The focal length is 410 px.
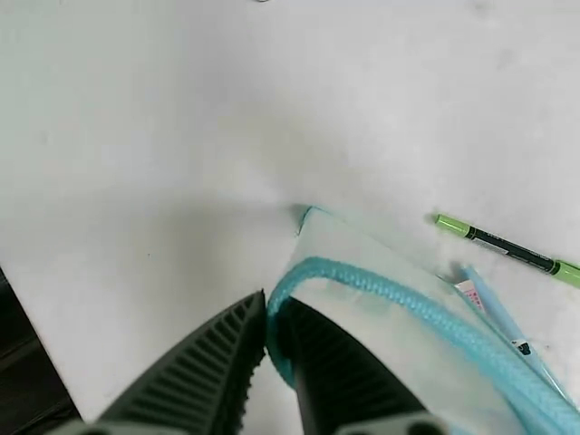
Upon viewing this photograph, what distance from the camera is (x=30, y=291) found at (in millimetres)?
295

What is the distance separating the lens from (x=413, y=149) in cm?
32.4

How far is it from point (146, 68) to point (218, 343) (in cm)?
27.9

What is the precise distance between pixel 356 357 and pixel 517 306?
0.257 meters

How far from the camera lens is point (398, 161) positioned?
32.0 centimetres

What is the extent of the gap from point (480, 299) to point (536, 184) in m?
0.106

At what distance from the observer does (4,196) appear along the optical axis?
304mm

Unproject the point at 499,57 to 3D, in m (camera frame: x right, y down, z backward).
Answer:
(0.176, -0.135, -0.344)

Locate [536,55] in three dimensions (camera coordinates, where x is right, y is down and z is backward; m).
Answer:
(0.208, -0.138, -0.346)

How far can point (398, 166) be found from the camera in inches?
12.57

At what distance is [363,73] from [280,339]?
269mm

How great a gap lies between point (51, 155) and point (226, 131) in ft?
0.430

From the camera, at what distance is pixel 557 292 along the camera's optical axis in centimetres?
31.0

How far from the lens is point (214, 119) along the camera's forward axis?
0.318 meters

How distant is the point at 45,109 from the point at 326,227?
231 mm

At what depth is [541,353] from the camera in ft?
0.991

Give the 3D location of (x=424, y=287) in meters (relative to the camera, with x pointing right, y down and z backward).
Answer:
(0.097, 0.050, -0.296)

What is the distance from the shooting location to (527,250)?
1.015 feet
